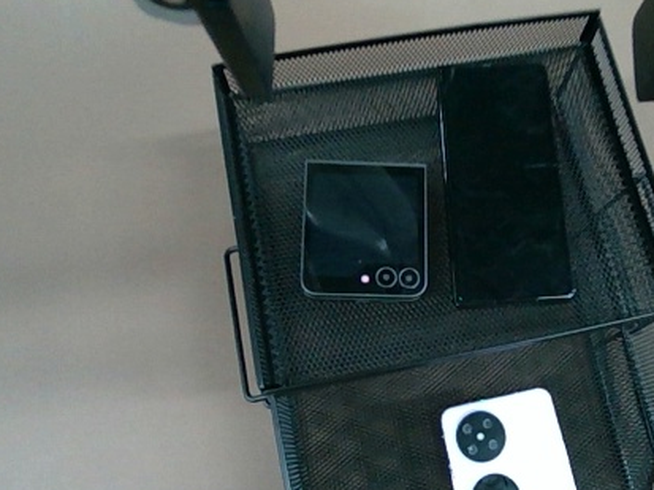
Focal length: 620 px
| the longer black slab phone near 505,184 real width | 72 millimeters |
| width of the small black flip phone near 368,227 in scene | 70 millimeters |
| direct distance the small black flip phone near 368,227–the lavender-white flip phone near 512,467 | 215 millimeters |
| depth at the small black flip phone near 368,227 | 354 millimeters |
